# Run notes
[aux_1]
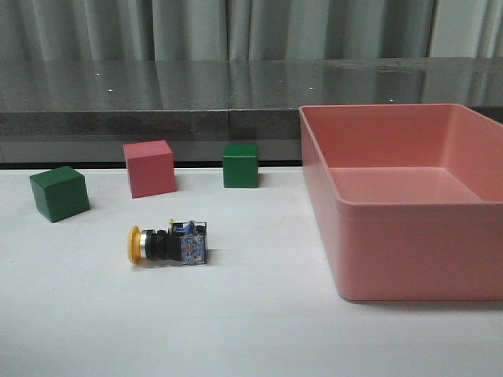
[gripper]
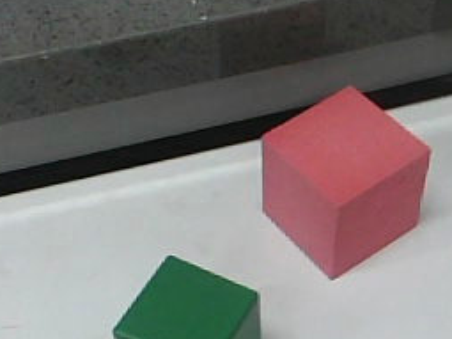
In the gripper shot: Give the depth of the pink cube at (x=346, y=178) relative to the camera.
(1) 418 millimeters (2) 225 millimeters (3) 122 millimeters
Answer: 1
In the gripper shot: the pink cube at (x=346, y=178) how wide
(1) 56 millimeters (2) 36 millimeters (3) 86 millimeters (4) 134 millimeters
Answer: 3
